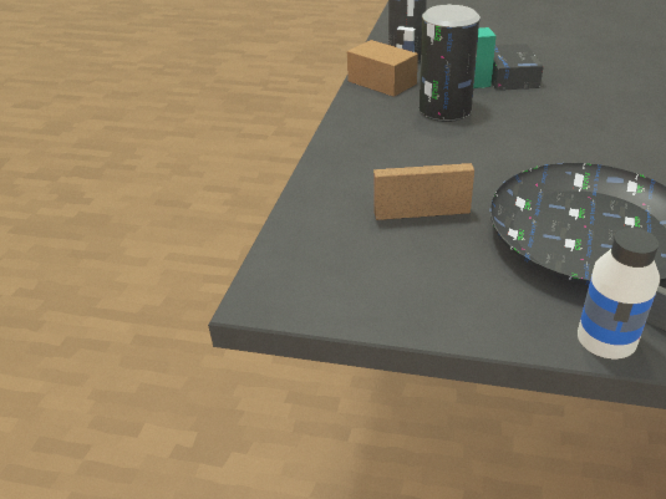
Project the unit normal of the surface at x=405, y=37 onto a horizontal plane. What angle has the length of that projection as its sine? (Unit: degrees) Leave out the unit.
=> 90
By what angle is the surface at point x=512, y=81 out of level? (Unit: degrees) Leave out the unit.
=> 90
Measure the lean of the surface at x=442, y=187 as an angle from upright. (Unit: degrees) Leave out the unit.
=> 0
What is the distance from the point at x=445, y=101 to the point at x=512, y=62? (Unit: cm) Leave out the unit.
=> 14.7
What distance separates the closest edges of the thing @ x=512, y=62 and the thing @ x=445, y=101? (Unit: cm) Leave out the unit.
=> 6.1
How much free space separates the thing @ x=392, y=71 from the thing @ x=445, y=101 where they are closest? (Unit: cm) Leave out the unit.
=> 4.3
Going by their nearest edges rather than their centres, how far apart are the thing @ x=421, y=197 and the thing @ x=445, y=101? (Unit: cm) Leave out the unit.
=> 18.2
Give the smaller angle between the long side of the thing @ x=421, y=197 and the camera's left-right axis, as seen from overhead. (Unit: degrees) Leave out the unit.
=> 4
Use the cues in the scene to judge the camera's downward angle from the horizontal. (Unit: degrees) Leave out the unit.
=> 37
